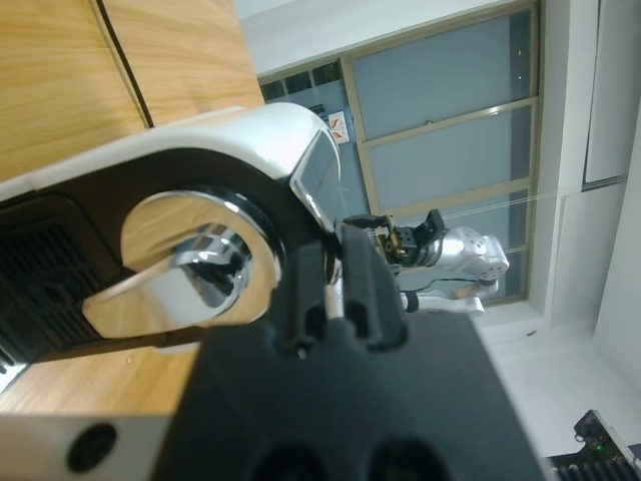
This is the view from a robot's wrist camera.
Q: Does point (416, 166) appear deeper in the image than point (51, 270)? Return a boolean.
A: True
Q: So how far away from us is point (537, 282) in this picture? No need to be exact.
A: 2.5m
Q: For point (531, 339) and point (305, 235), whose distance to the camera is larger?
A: Point (531, 339)
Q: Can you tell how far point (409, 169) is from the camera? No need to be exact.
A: 2.3m
